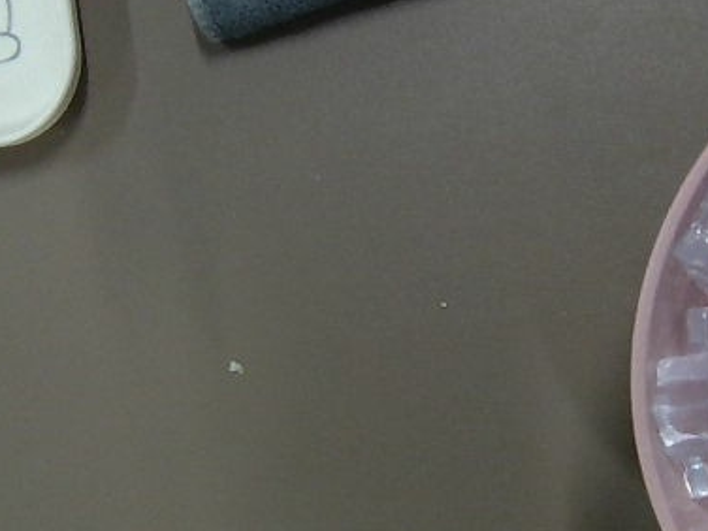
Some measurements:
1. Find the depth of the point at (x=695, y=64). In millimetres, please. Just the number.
311
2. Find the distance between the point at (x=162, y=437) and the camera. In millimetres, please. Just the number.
345
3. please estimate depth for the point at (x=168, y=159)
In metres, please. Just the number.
0.352
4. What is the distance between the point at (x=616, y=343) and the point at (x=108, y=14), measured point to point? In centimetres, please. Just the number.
23.7
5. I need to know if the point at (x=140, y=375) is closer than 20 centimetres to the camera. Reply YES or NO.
NO.
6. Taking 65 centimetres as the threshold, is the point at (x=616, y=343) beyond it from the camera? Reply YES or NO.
NO.
